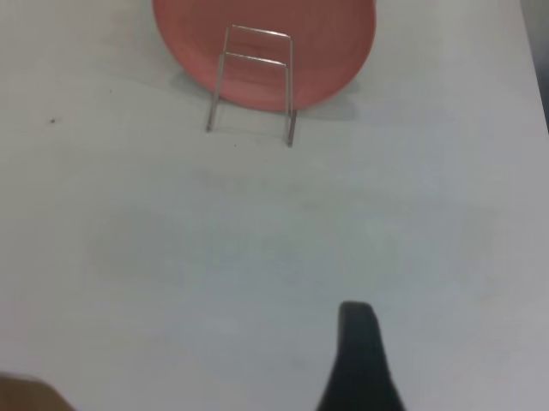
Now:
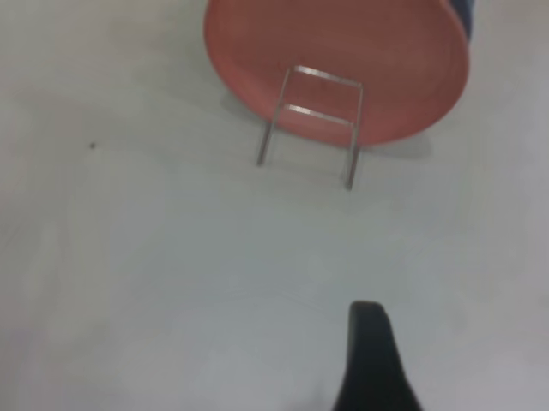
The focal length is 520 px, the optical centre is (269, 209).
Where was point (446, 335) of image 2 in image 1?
[385, 256]
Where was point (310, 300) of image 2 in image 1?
[261, 236]
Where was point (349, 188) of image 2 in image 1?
[290, 147]
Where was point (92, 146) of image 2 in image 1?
[51, 122]
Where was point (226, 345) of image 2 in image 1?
[186, 278]
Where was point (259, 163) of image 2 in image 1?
[208, 130]
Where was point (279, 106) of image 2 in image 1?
[222, 78]
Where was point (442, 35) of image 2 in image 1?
out of view
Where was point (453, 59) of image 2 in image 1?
[363, 13]
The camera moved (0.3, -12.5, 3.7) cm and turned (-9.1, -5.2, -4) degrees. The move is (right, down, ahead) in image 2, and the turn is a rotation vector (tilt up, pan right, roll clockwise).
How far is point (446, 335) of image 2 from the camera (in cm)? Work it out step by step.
Same point in image 1: (385, 256)
Lens distortion: small
With the camera's turn undone = (385, 256) rotated by (9.1, 5.2, 4) degrees = (435, 183)
Disparity in y = 183 - 335 = -152 px
Pixels from centre = 183 - 209 = -26 px
Depth = (focal length * move down - pixels from centre * move ahead) / disparity = (520 * (-12.5) - (-26) * 3.7) / (-152) = (-6500 - (-96.2)) / (-152) = -6403.8 / (-152) = 42.1 cm
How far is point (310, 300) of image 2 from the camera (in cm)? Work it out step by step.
Same point in image 1: (261, 236)
Lens distortion: small
With the camera's turn undone = (261, 236) rotated by (9.1, 5.2, 4) degrees = (309, 154)
Disparity in y = 154 - 300 = -146 px
Pixels from centre = 154 - 209 = -55 px
Depth = (focal length * move down - pixels from centre * move ahead) / disparity = (520 * (-12.5) - (-55) * 3.7) / (-146) = (-6500 - (-203.5)) / (-146) = -6296.5 / (-146) = 43.1 cm
